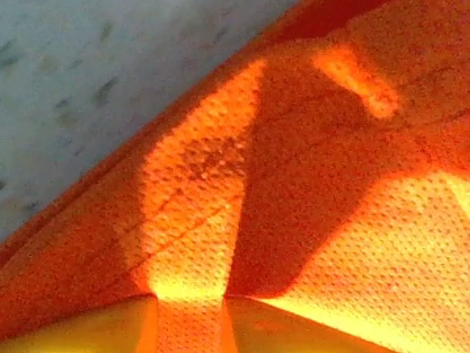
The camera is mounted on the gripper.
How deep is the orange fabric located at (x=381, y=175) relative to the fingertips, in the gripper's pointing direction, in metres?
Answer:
0.007m forward.
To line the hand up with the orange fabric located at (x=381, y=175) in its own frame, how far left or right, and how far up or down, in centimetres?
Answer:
The gripper should go 3.3cm right and 2.7cm up.
